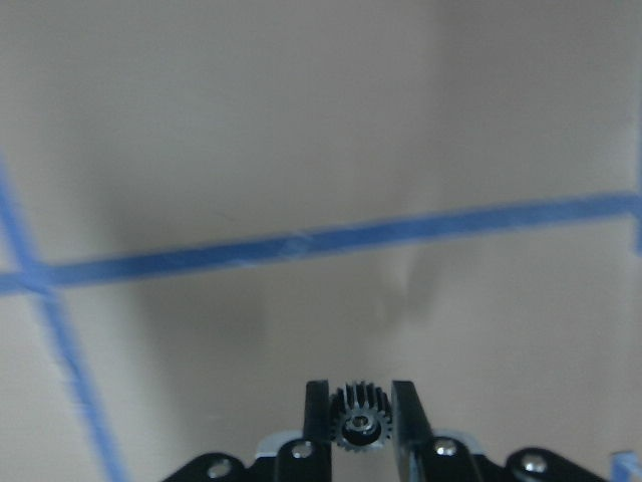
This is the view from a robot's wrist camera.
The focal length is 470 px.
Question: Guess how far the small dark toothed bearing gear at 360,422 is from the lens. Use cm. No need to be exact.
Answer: It's roughly 13 cm from the lens.

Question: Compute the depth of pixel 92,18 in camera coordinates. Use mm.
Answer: The camera is 186 mm from pixel 92,18.

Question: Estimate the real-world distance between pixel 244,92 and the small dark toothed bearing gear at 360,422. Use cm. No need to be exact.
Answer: I get 14 cm.

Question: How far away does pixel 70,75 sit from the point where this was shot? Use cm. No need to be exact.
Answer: It's roughly 19 cm from the lens.

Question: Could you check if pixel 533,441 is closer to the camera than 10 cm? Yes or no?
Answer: no

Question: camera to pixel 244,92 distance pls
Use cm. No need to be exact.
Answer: Around 20 cm.

